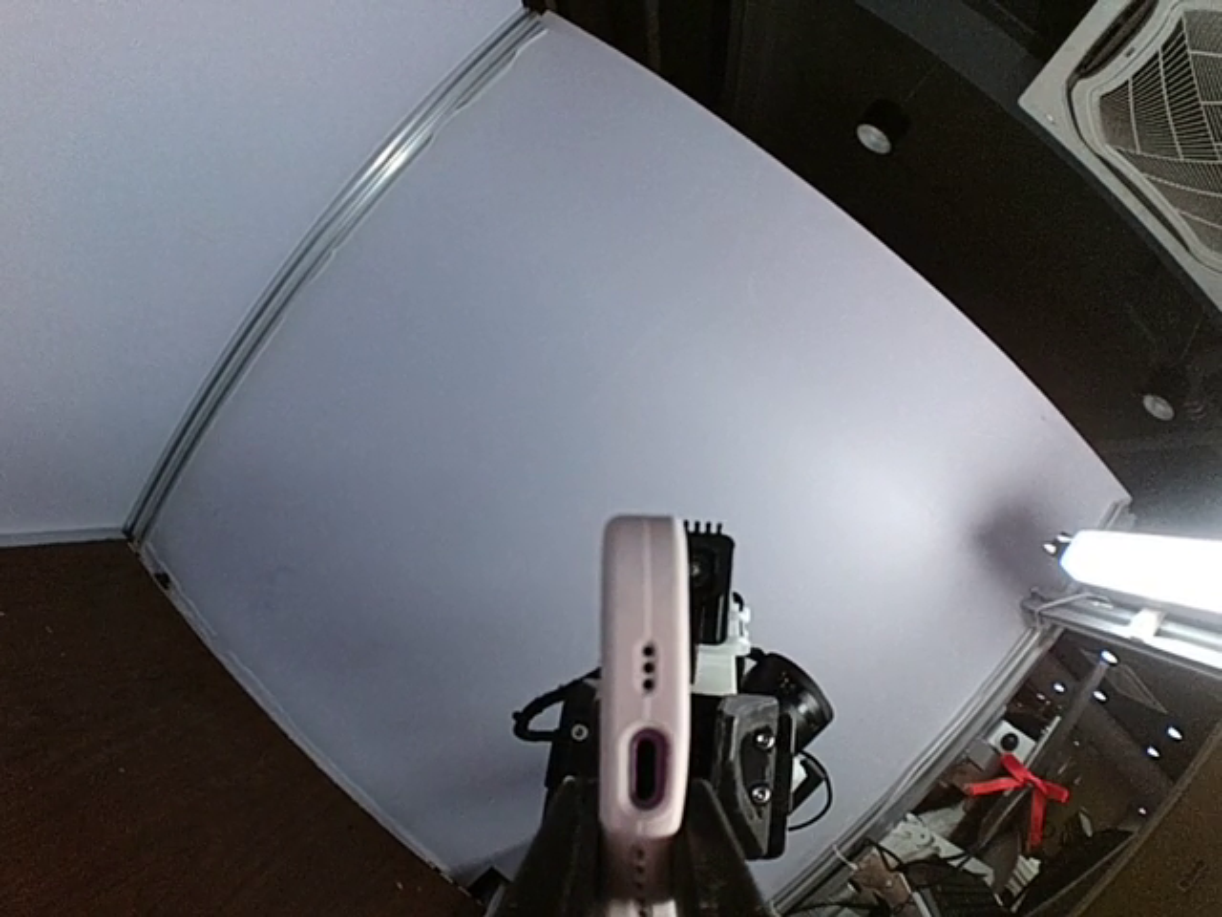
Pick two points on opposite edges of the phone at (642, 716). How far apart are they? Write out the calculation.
True span ≈ 1.1 cm
Edges: (600, 716), (690, 716)
Apparent span = 690 − 600 = 90 px
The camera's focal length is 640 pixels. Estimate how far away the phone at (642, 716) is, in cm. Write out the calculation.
Depth = focal length × true span ÷ apparent span = 640 × 1.1 ÷ 90 = 7.8 cm
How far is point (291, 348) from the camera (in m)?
0.774
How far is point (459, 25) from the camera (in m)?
0.683
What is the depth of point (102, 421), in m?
0.608
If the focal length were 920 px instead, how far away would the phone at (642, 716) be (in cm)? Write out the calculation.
Depth = focal length × true span ÷ apparent span = 920 × 1.1 ÷ 90 = 11.2 cm
